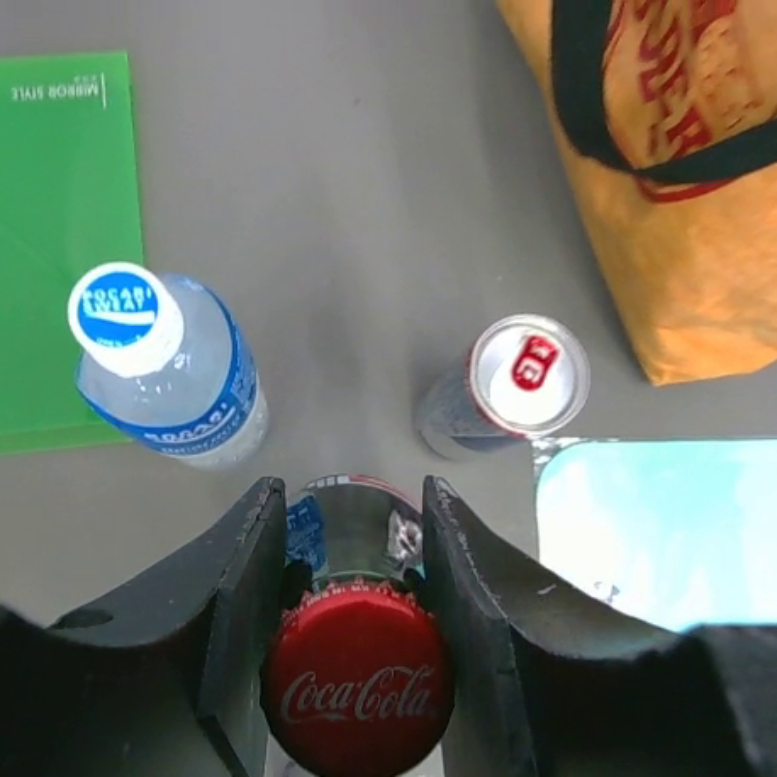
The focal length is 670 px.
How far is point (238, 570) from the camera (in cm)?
9.4
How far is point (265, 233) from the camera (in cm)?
42.0
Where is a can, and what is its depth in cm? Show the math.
Position in the image: (519, 382)
Edge pixels: (465, 354), (544, 434)
Size in the image = sqrt((544 - 465)**2 + (434 - 354)**2) = 112 px
Actual size ~ 4.7 cm
Distance = focal length * actual size / size in the image = 670 * 4.7 / 112 = 28.1 cm
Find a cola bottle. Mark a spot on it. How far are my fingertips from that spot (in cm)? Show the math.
Where the fingertips would meet: at (353, 493), depth ~ 14.9 cm
Cola bottle: at (358, 677), depth ~ 9.3 cm
Forward = object depth - fingertip depth = 9.3 - 14.9 = -5.6 cm
Right of the fingertips ~ 0.0 cm
Down from the fingertips ~ 1.9 cm
Distance = sqrt(forward**2 + right**2 + down**2) = sqrt((-5.6)**2 + 0.0**2 + 1.9**2) = 5.9 cm
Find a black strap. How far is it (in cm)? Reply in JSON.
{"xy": [575, 60], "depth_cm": 31.0}
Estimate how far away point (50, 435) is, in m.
0.389
